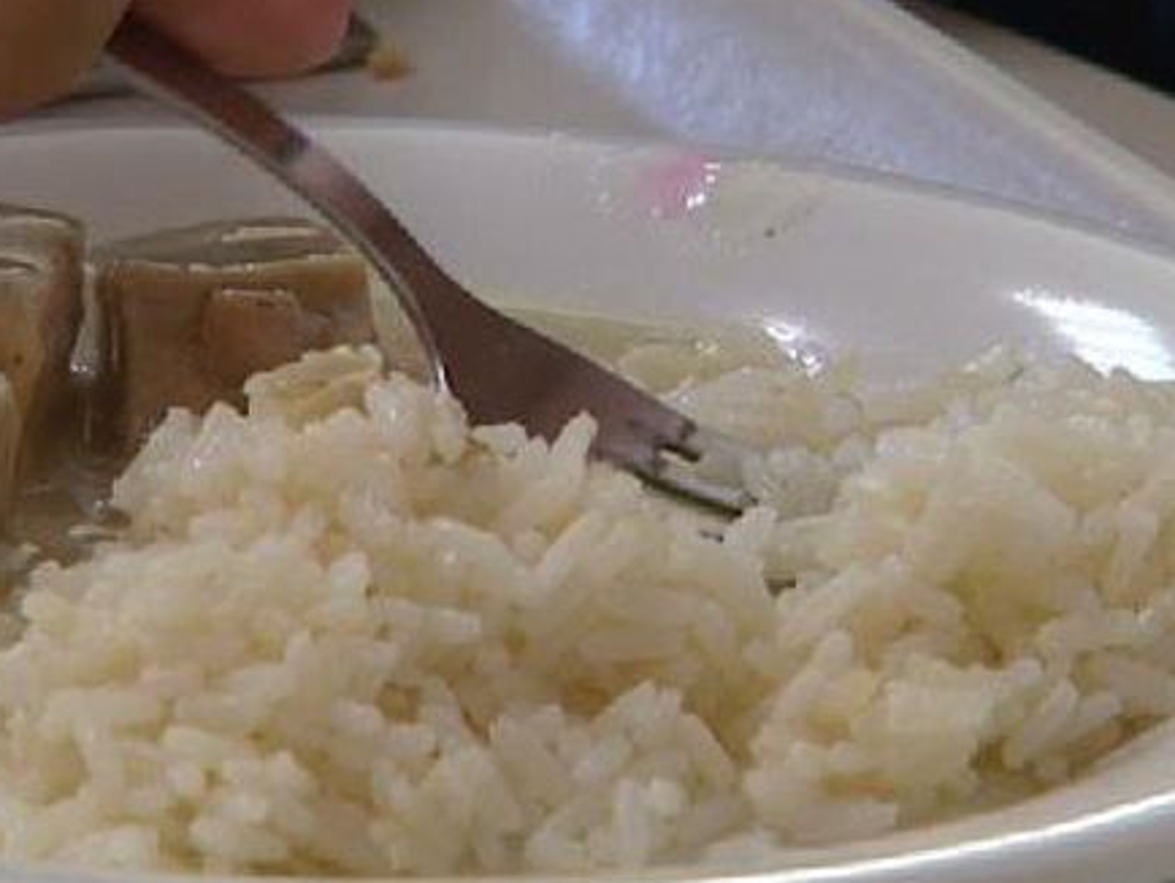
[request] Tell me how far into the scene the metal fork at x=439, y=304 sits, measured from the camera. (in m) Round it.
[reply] Roughly 0.53m.
